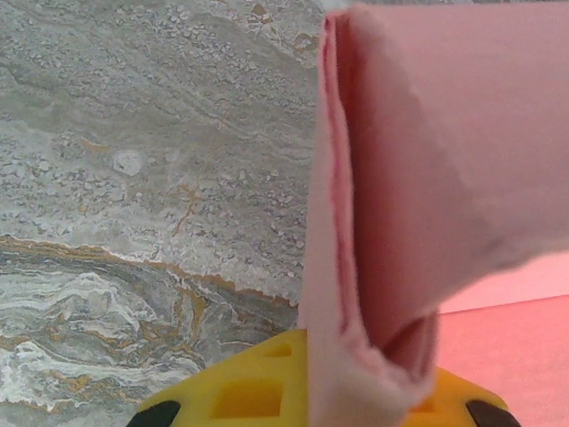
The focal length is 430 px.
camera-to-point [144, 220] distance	174 mm
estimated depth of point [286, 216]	186 mm
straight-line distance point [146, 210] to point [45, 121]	50 mm
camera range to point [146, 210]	174 mm
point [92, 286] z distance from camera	169 mm
